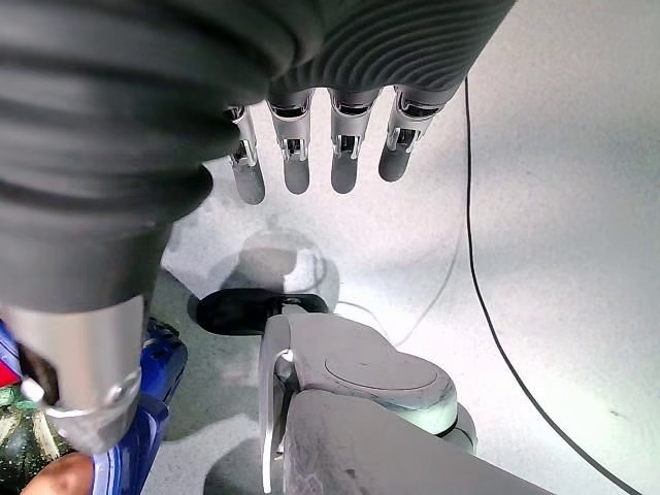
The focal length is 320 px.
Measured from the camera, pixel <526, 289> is 58.5 cm away.
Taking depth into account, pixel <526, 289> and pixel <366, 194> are 33.1 cm apart.
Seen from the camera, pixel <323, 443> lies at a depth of 12.6 cm.
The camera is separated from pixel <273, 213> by 56.7 cm.
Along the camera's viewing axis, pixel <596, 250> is 59.6 cm out.
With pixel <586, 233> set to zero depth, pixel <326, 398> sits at -44.2 cm.
